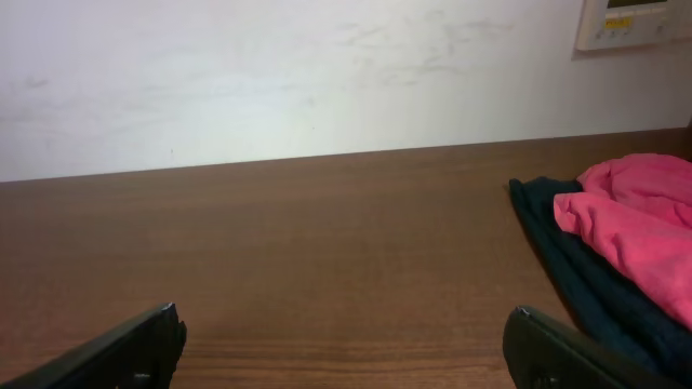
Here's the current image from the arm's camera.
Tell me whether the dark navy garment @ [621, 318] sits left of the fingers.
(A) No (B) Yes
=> (A)
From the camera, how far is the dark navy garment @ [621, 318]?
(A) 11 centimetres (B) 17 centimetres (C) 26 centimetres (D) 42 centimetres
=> (C)
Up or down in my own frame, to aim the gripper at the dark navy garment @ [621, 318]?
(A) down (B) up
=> (A)
